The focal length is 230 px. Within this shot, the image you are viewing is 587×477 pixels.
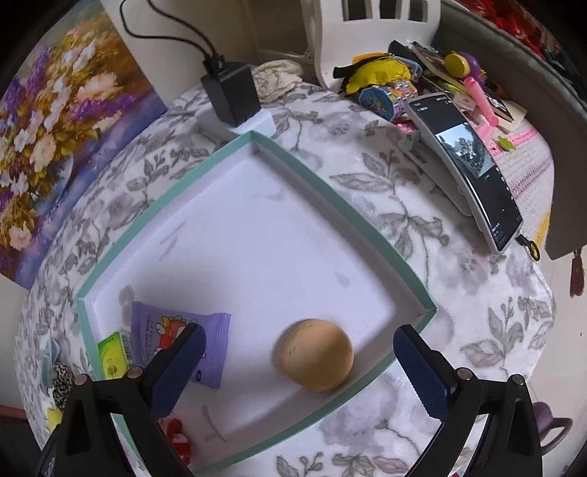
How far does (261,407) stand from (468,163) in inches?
10.69

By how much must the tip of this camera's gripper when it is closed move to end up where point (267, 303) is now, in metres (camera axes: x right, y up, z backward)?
(-0.024, 0.002, -0.043)

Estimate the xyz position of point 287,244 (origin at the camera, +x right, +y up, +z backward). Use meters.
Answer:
(-0.009, 0.011, -0.186)

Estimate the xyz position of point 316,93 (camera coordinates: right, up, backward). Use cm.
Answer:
(2.7, 24.0, -26.2)

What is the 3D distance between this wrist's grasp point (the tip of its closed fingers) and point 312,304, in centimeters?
3.9

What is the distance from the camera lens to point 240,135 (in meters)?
0.200

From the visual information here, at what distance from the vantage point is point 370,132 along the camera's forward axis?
0.221 m

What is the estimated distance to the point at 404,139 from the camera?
20.6cm

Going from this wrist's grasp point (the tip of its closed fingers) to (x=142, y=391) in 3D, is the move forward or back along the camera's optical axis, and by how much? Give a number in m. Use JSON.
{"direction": "back", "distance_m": 0.074}

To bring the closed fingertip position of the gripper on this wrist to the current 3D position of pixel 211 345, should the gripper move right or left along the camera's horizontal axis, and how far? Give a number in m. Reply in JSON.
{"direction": "left", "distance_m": 0.066}

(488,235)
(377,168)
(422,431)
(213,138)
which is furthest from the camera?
(213,138)

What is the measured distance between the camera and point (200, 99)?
30.4 centimetres

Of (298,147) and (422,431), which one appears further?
(298,147)

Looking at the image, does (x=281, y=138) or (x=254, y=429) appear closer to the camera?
(x=254, y=429)

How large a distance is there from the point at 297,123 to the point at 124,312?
0.296 metres

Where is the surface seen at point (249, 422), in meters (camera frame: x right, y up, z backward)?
(-0.038, -0.131, -0.142)

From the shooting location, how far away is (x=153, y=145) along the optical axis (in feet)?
0.908

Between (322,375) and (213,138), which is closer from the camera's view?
(322,375)

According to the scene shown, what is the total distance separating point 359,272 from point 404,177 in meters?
0.111

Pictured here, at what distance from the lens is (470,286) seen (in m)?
0.153

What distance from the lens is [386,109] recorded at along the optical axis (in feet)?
0.725

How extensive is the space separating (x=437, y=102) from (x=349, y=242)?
175 millimetres

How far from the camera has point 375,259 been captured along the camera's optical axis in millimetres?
167

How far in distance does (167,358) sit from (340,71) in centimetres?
34.4

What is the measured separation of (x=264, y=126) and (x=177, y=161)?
127 millimetres

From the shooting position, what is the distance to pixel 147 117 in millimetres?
295

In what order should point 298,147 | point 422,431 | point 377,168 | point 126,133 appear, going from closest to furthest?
point 422,431 → point 377,168 → point 298,147 → point 126,133
